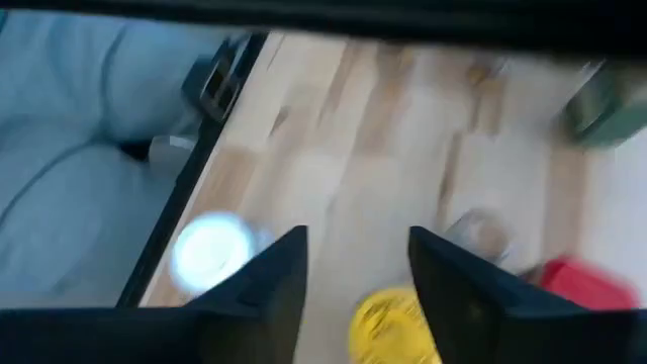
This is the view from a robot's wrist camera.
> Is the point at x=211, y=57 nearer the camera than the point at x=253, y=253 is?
no
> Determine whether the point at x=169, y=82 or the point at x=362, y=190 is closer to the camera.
point at x=362, y=190
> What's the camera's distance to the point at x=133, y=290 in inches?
11.7
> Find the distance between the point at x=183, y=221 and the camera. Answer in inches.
12.5
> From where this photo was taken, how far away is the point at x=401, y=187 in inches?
12.0
